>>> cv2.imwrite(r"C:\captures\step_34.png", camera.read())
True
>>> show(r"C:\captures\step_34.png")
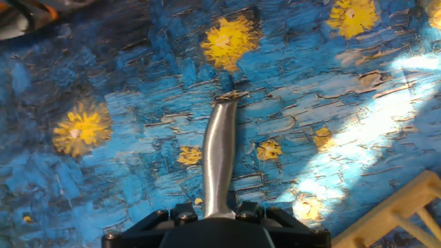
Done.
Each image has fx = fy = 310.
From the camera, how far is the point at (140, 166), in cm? 31.9
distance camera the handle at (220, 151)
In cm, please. 29.8
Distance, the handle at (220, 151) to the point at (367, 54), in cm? 17.1
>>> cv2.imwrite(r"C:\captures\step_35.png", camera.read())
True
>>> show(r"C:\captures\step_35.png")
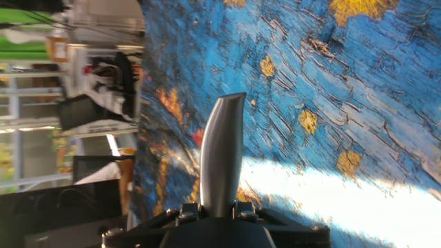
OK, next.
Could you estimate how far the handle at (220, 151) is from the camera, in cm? 14.6
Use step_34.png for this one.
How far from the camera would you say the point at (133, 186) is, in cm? 32.1
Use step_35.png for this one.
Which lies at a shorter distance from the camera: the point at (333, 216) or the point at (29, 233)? point at (333, 216)
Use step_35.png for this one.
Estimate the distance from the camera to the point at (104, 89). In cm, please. 265.1
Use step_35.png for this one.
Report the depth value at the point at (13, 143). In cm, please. 369.2
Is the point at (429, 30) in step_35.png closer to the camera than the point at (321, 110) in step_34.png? Yes.
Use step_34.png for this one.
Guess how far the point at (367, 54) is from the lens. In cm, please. 30.2
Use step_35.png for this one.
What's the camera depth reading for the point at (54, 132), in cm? 393.6
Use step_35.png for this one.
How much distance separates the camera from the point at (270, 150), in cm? 34.2
